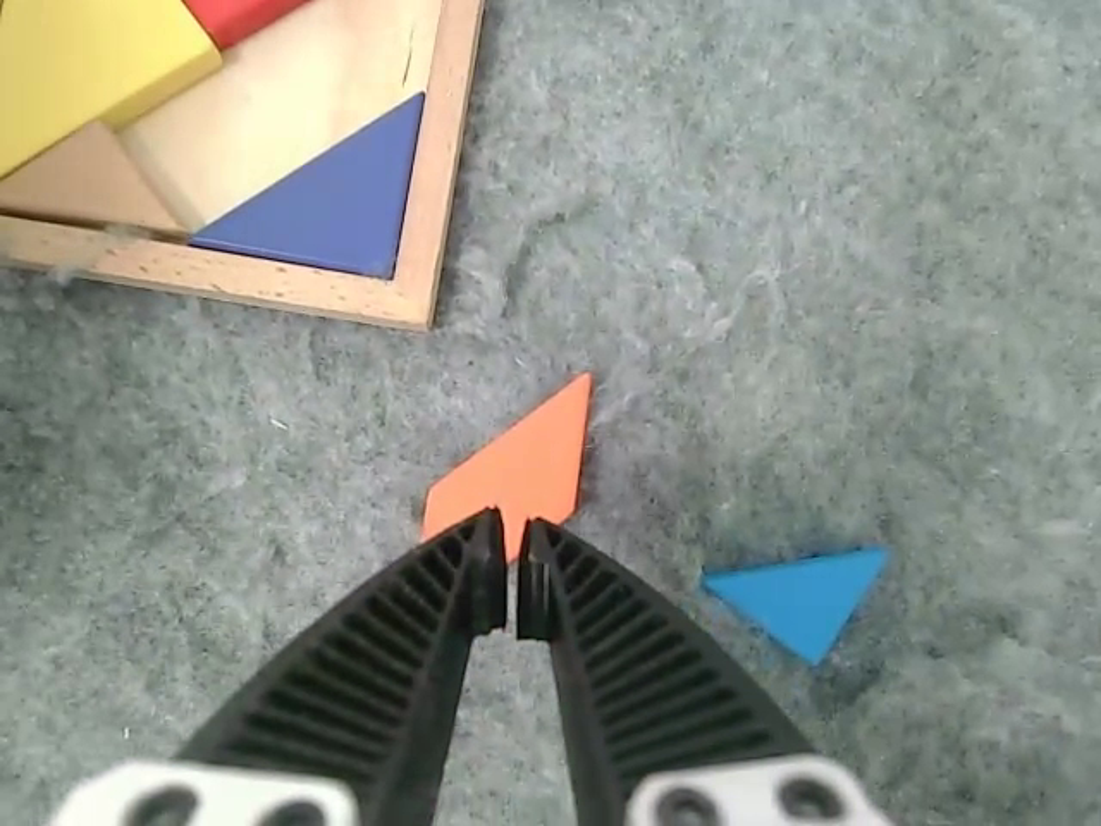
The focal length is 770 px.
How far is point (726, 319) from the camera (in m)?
0.203
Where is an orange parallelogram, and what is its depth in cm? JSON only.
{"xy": [518, 467], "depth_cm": 18.5}
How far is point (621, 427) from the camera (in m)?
0.197
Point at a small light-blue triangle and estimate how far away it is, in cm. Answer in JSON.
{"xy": [795, 594], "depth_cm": 19.2}
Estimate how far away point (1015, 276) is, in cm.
21.4
